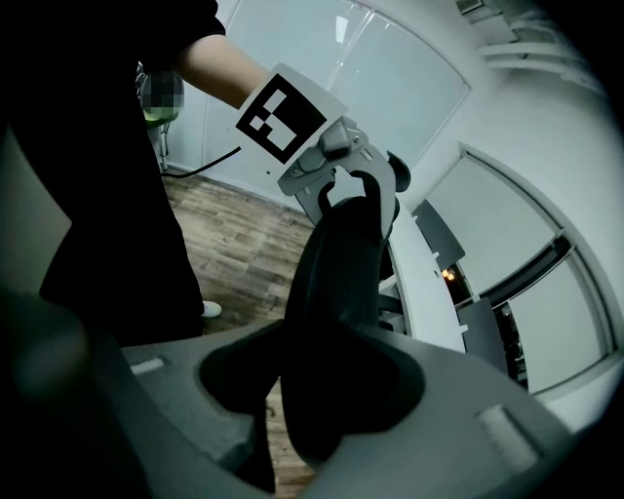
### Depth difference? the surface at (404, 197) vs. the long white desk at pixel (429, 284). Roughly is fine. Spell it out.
eighty-three centimetres

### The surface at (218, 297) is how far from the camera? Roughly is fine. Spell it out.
ninety-eight centimetres

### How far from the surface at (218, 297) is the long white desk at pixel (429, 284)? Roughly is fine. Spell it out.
one hundred fifty-two centimetres

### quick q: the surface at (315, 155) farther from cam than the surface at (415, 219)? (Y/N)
N

